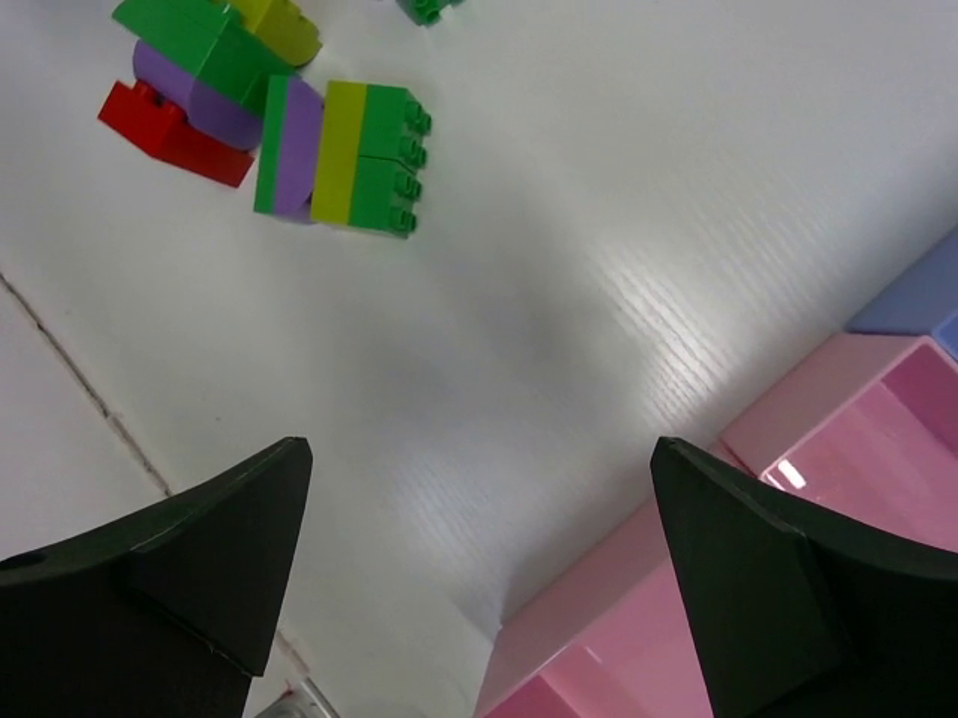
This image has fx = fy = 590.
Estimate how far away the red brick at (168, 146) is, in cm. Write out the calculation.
Physical size ≈ 2.1 cm
Endpoints: (159, 161), (186, 120)
Apparent size = sqrt((186 - 159)^2 + (161 - 120)^2) = 49 px
Depth = focal length * physical size / apparent size = 590 * 2.1 / 49 = 25.3 cm
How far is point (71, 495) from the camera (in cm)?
33.4
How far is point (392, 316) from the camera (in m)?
0.299
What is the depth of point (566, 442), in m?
0.290
